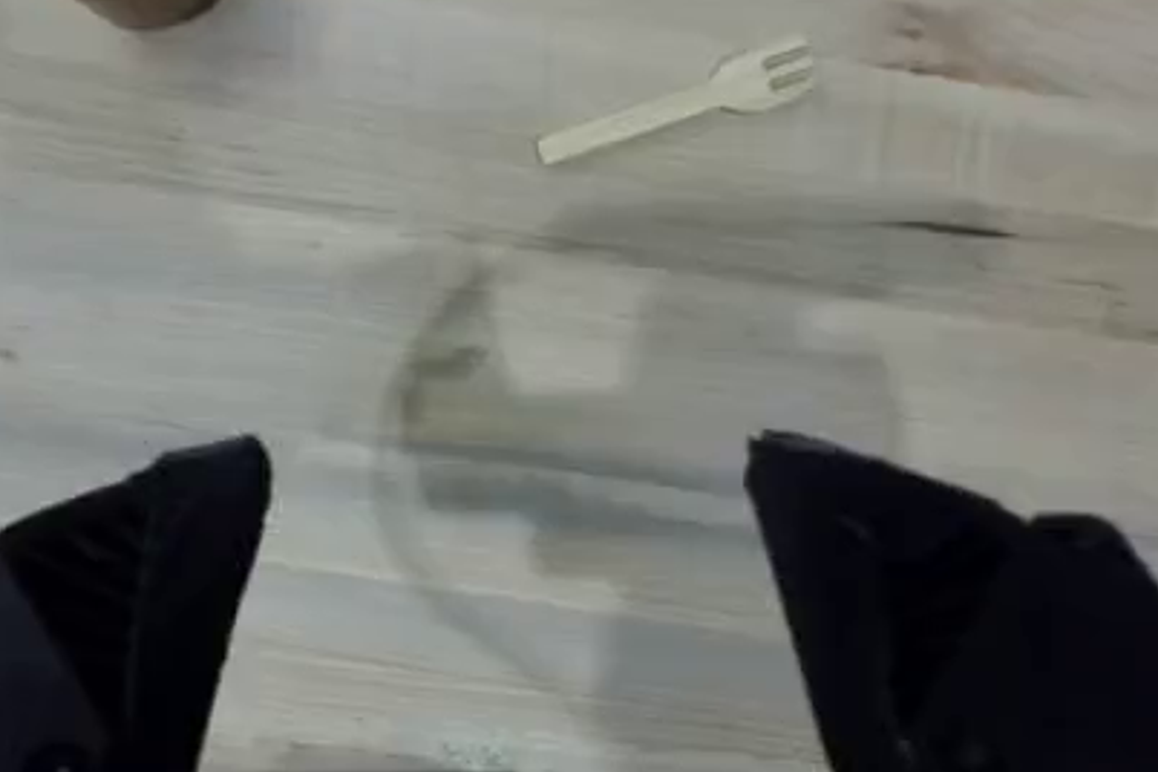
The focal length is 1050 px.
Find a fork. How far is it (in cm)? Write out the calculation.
Position in the image: (678, 102)
Opposite edges: (537, 154), (813, 62)
Size in the image = sqrt((813 - 537)**2 + (154 - 62)**2) = 291 px
True size ~ 11.4 cm
Depth = focal length * true size / size in the image = 1050 * 11.4 / 291 = 41.1 cm
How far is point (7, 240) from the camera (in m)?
0.426
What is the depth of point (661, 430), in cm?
43.2
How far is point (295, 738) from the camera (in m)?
0.449
